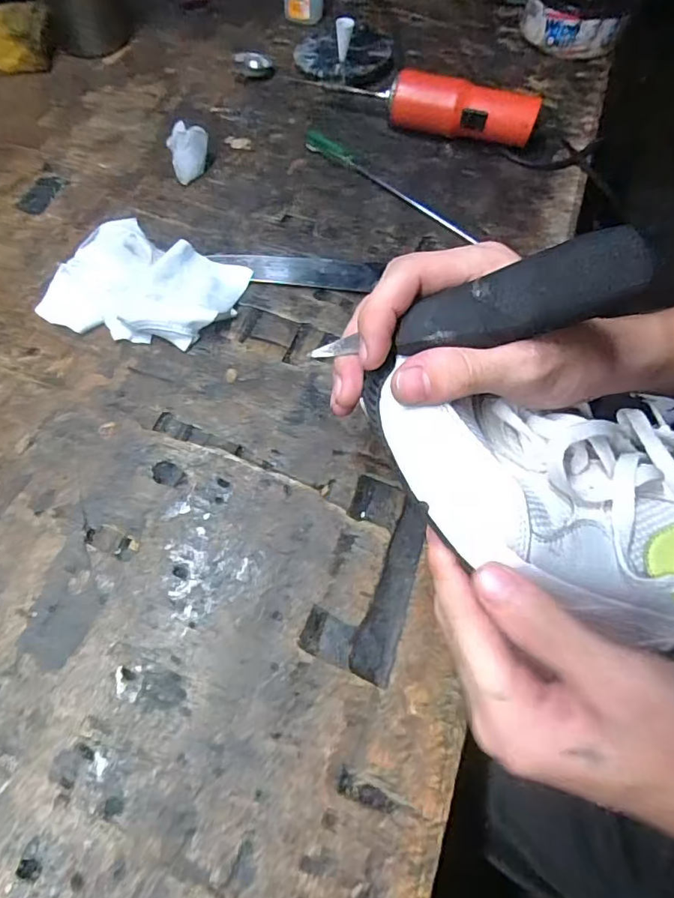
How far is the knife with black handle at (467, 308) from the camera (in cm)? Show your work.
Endpoints: (310, 358), (637, 232)
Real span ≈ 14.6 cm
Apparent span = sqrt((637 - 310)^2 + (358 - 232)^2) = 350 px
Focal length ≈ 510 px
Depth = focal length * real span / apparent span = 510 * 14.6 / 350 = 21.3 cm
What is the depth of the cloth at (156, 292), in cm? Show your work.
Endpoints: (77, 249), (232, 315)
Real span ≈ 12.4 cm
Apparent span = sqrt((232 - 77)^2 + (315 - 249)^2) = 168 px
Depth = focal length * real span / apparent span = 510 * 12.4 / 168 = 37.6 cm
